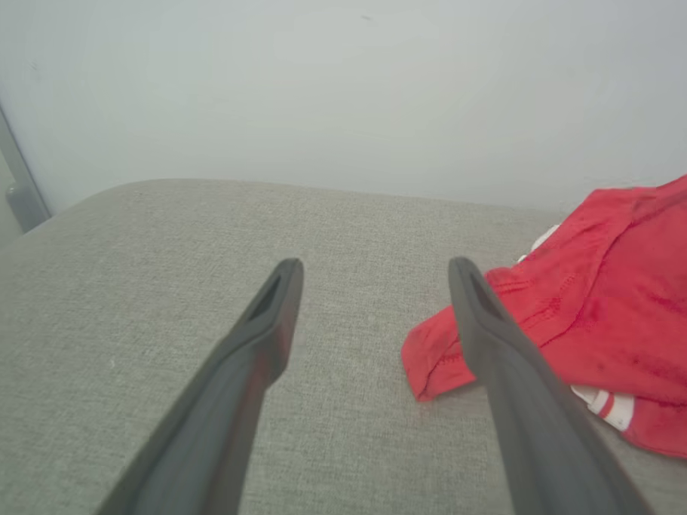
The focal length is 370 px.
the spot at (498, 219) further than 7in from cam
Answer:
yes
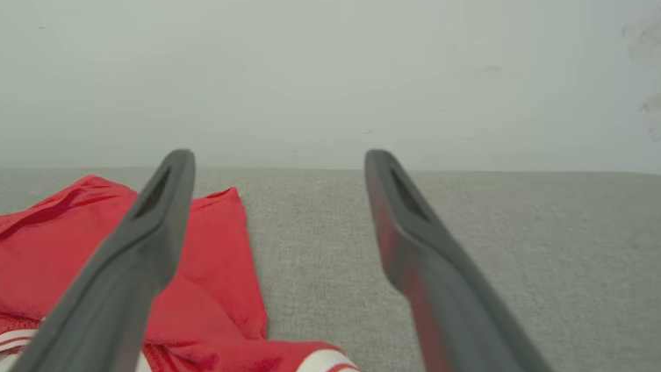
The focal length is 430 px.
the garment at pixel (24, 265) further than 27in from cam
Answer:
no
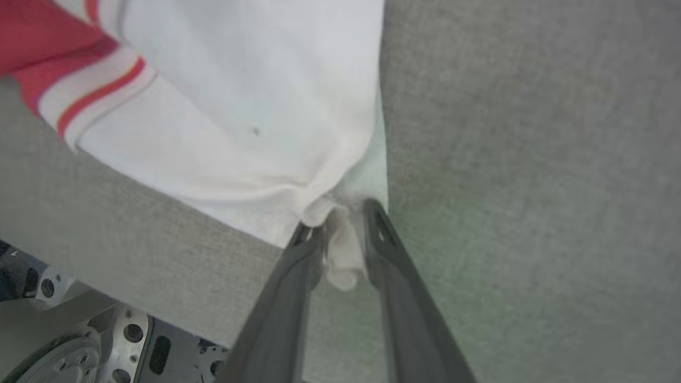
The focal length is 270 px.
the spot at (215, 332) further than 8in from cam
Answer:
no
